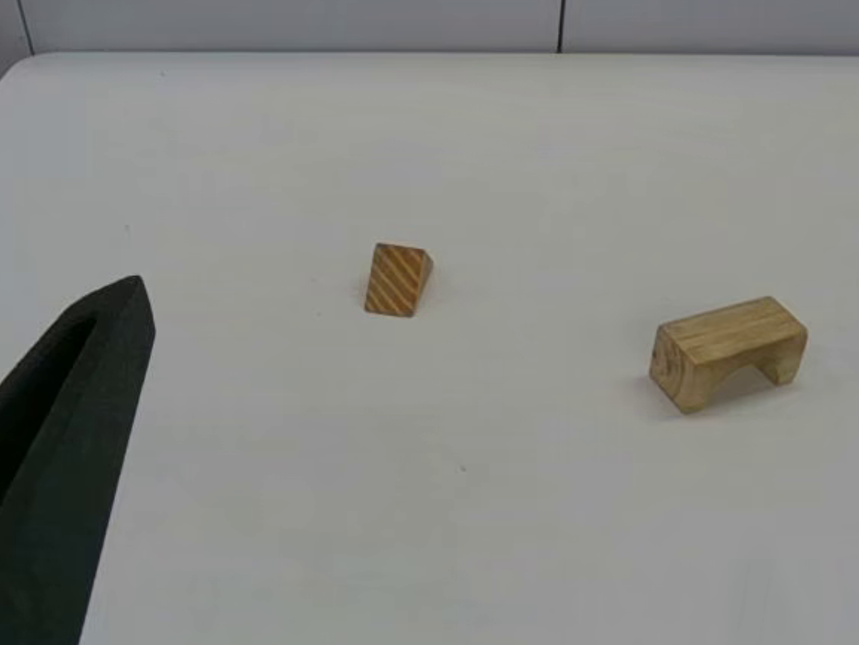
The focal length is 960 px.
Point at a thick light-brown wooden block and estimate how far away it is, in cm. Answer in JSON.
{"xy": [743, 334], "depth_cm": 41.2}
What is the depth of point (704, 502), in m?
0.38
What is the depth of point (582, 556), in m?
0.36
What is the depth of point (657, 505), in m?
0.38
